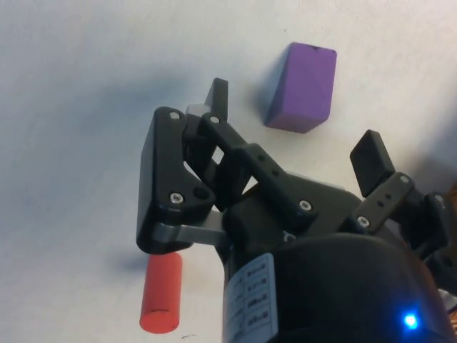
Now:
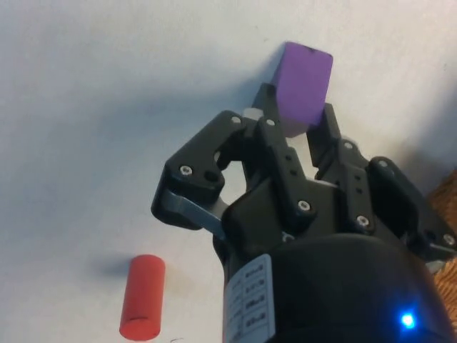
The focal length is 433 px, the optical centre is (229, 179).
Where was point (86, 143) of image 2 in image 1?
[114, 140]
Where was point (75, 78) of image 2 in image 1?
[109, 79]
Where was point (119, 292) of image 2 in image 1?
[136, 287]
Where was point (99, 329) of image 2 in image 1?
[114, 322]
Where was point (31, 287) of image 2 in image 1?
[51, 280]
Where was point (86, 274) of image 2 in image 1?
[105, 267]
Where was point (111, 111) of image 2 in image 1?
[141, 111]
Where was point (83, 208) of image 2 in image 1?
[107, 203]
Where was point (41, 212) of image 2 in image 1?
[66, 206]
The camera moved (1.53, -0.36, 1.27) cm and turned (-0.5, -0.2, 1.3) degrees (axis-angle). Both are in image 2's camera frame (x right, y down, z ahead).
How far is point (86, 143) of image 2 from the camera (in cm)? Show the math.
Match in image 1: (114, 140)
Lens distortion: small
With the camera's turn undone = (114, 140) rotated by (0.5, 0.2, -1.3) degrees = (115, 139)
Parallax in x = 115 - 86 = 29 px
Pixels from centre = 115 - 229 = -114 px
Depth = (focal length * move right - pixels from centre * move ahead) / parallax = (433 * 1.53 - (-114) * 1.27) / 29 = (662.49 - (-144.78)) / 29 = 807.27 / 29 = 27.8 cm
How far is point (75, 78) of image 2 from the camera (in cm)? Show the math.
Match in image 1: (109, 79)
Lens distortion: small
With the camera's turn undone = (109, 79) rotated by (0.5, 0.2, -1.3) degrees = (108, 78)
Parallax in x = 108 - 75 = 33 px
Pixels from centre = 108 - 229 = -121 px
Depth = (focal length * move right - pixels from centre * move ahead) / parallax = (433 * 1.53 - (-121) * 1.27) / 33 = (662.49 - (-153.67)) / 33 = 816.16 / 33 = 24.7 cm
